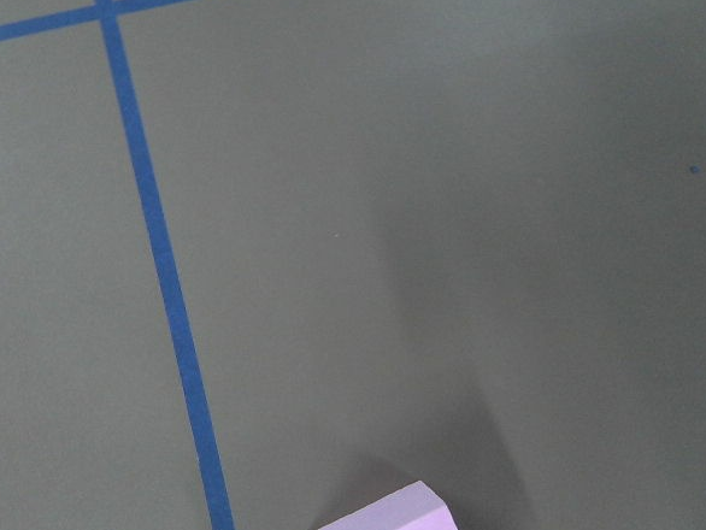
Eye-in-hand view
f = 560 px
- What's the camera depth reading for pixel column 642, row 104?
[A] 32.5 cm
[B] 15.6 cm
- A
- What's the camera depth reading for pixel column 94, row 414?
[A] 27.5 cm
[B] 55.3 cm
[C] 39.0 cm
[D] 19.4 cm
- A
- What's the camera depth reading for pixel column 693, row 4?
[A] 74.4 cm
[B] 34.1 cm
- B
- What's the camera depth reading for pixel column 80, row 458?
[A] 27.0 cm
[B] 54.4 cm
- A
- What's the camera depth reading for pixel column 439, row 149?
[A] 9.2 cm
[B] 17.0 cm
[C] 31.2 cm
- C
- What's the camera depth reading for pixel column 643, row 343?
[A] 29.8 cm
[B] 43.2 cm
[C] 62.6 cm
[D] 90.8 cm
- A
